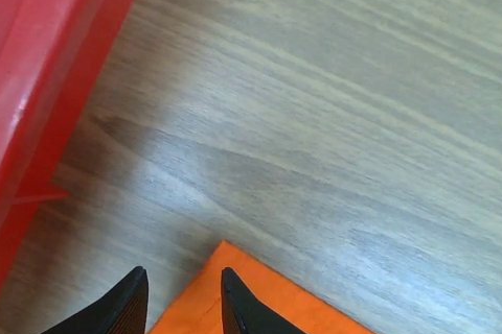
1. Give the depth of the red tray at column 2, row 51 relative to the camera. (Unit: centimeters) Round it.
10 cm
2. Should you shift left or right to be lined up with the red tray?
left
